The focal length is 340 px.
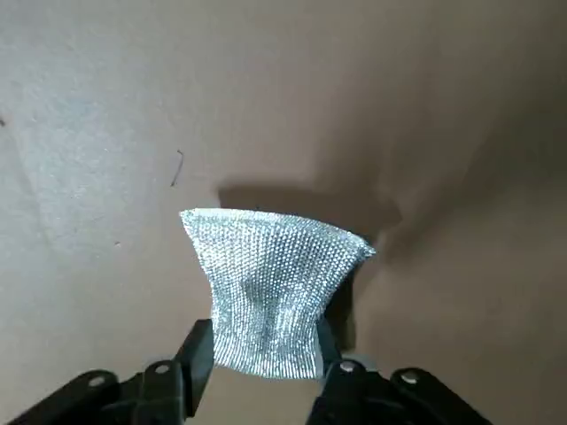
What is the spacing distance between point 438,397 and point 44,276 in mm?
225

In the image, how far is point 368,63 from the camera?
0.15 meters

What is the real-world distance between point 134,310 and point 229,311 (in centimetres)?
7.5

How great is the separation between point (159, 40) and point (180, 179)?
0.06 m

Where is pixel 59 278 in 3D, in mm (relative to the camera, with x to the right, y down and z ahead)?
(-140, 40, 211)

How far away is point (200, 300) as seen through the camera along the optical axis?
0.703 ft

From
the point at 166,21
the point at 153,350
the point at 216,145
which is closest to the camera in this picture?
the point at 166,21

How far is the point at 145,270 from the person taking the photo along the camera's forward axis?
0.673 feet

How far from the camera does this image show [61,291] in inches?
8.52

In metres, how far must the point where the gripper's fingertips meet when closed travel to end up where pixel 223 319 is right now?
0.04

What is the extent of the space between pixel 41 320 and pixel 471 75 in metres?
0.29

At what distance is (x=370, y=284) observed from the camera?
0.20m

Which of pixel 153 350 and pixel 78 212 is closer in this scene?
pixel 78 212

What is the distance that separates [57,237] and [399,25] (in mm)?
208

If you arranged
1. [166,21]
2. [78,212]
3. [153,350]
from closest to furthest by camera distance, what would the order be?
[166,21] → [78,212] → [153,350]

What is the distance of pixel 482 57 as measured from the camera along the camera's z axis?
143 millimetres

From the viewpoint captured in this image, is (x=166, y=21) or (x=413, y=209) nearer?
(x=166, y=21)

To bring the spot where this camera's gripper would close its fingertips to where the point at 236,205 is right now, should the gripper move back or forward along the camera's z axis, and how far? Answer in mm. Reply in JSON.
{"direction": "forward", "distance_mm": 26}

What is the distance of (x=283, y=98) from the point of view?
0.507ft

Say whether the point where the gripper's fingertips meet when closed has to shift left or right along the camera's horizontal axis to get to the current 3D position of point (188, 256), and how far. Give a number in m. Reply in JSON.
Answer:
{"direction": "left", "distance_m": 0.047}

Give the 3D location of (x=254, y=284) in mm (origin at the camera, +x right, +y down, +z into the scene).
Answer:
(-15, 36, 177)

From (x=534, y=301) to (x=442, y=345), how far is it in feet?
0.20

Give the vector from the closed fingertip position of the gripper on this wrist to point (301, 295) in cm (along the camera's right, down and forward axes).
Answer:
(1.7, -1.2, 2.3)

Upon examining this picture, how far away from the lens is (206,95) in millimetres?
155

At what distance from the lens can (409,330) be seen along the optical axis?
21.9 cm

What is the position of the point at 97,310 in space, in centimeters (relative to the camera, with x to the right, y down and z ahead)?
(-12.2, 6.3, 22.3)

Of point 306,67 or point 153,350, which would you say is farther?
point 153,350
